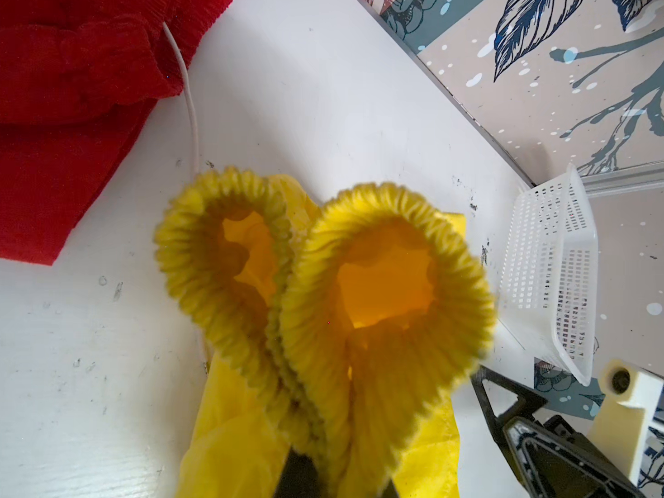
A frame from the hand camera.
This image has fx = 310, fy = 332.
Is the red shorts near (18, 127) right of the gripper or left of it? left
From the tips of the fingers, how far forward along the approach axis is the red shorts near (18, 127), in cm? 11 centimetres
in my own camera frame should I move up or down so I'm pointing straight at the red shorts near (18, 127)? up
